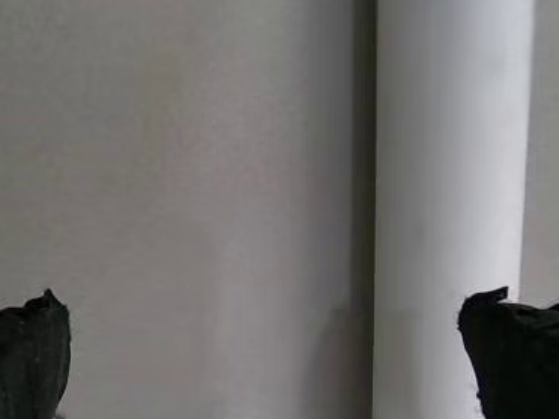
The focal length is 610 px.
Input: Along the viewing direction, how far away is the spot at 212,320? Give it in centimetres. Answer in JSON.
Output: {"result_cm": 14.7}
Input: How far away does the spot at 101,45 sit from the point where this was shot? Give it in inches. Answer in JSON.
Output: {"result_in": 5.1}
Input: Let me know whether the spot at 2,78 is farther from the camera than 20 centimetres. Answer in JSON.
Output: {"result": false}
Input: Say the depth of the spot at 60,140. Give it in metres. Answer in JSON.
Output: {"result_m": 0.128}
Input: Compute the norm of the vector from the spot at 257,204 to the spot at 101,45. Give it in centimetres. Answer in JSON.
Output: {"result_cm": 5.0}
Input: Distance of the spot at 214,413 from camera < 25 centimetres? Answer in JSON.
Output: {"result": true}
